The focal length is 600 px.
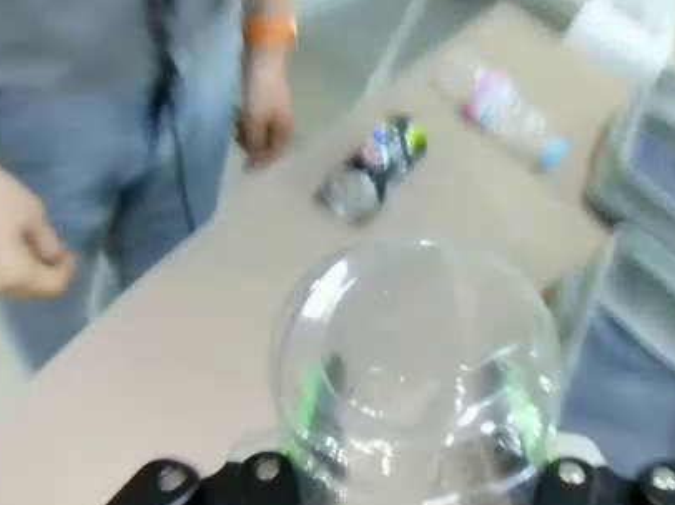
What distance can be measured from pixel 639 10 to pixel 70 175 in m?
1.83

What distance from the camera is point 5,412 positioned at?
340 mm

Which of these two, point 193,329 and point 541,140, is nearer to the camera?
point 193,329

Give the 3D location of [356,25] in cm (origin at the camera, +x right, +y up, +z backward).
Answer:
(7.1, 95.7, -243.8)

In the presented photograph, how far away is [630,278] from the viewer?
53.6 centimetres

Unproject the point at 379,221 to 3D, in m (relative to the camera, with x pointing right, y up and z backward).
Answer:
(0.037, 0.027, -0.527)

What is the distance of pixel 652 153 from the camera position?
0.75 m

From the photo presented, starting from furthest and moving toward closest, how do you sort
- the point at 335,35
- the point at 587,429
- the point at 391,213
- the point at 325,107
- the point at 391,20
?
the point at 391,20 > the point at 335,35 > the point at 325,107 > the point at 391,213 > the point at 587,429

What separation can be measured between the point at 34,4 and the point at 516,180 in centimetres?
48.9

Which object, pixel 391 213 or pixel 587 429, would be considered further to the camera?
pixel 391 213

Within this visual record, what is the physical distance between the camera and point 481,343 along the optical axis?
11.9 cm

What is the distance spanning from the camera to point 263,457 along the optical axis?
11.7 centimetres

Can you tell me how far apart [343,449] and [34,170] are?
46.4 cm

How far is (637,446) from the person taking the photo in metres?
0.46

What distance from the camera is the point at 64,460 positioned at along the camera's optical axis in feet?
1.10

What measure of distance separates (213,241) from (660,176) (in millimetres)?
589

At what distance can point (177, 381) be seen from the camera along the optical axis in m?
0.39

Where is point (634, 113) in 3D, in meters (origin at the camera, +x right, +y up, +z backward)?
(0.363, 0.171, -0.669)

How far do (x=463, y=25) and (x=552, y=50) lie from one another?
2.09 meters

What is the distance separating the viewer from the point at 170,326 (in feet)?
1.35

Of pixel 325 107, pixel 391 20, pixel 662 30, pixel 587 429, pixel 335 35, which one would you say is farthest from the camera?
pixel 391 20

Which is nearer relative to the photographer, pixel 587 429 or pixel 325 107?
pixel 587 429

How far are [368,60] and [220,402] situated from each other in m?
2.09
